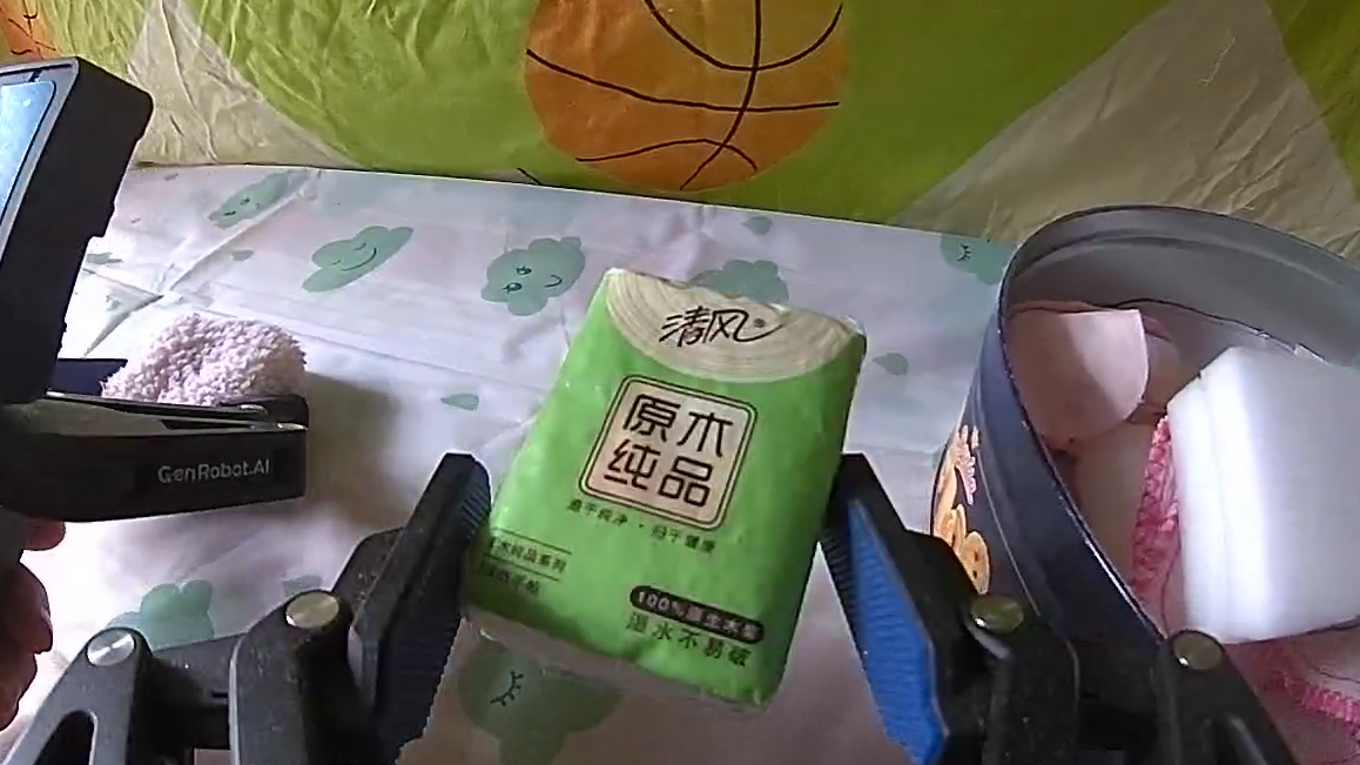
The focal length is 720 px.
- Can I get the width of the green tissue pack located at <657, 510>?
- 4.6 centimetres, roughly.
